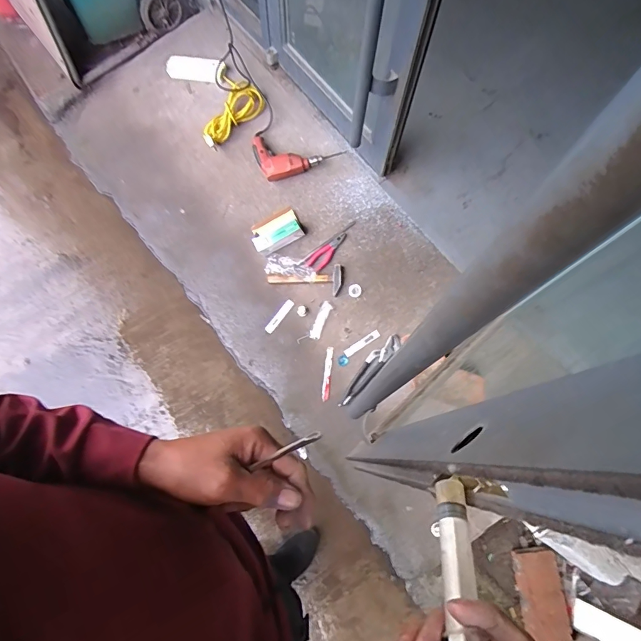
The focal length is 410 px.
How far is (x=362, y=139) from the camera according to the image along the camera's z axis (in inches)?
46.19

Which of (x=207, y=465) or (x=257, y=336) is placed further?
(x=257, y=336)

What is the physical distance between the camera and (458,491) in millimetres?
315

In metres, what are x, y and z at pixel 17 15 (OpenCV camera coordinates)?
(-1.015, -1.019, 1.375)

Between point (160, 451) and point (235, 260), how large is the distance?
39.83 inches

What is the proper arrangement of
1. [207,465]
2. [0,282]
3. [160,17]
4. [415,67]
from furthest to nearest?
[160,17]
[0,282]
[415,67]
[207,465]

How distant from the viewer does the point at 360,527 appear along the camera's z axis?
1149 millimetres

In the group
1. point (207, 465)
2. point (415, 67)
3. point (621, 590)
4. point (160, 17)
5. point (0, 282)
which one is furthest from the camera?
point (160, 17)

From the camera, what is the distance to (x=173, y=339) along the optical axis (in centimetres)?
122.8

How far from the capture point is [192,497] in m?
0.311

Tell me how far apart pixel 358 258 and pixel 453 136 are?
53.0cm

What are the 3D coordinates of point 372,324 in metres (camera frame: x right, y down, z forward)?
(0.152, 0.012, 1.209)

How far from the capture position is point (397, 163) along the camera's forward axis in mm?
1274

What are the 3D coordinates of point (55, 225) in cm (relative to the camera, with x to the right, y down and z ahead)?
(-81.8, -29.3, 126.9)

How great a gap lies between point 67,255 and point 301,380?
0.803 m

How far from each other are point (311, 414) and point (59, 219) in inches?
38.97

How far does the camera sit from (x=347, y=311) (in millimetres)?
1222

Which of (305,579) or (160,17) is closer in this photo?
(305,579)

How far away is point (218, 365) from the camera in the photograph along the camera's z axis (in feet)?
4.037

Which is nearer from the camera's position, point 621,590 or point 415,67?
point 415,67

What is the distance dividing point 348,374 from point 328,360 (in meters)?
0.073

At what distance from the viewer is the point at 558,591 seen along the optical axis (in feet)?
3.451

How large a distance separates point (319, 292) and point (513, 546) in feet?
2.912
